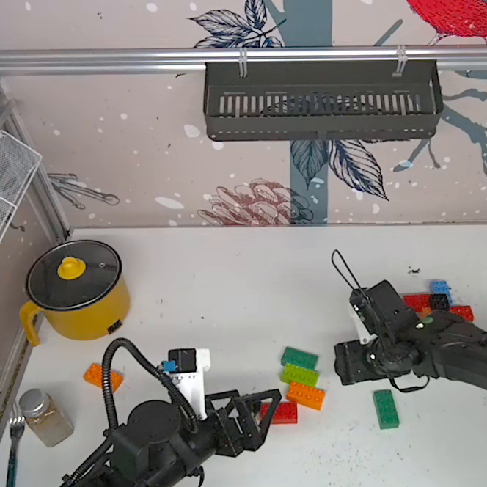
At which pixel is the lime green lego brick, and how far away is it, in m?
(300, 375), 0.968 m
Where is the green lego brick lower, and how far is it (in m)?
(385, 407), 0.933 m
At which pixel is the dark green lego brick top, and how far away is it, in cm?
(290, 355), 100.2 cm
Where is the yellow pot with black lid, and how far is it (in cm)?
(76, 288), 99.6 cm
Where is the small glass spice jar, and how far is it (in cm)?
(45, 418), 85.2 cm
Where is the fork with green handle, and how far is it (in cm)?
(16, 425), 92.7 cm
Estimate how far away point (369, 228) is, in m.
1.255
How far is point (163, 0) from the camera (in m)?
0.899
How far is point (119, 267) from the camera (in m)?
1.009
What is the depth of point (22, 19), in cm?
90.2
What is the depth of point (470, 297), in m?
1.110
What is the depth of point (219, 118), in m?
0.939
